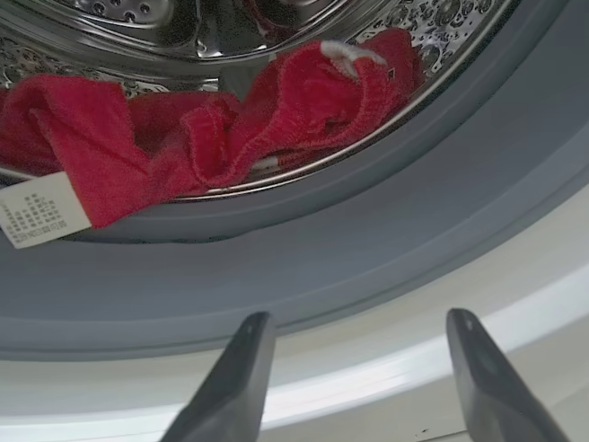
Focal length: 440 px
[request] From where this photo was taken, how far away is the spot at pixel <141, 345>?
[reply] 144 mm
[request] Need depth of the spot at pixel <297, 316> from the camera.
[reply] 153 mm
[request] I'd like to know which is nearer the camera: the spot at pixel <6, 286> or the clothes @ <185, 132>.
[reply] The spot at pixel <6, 286>
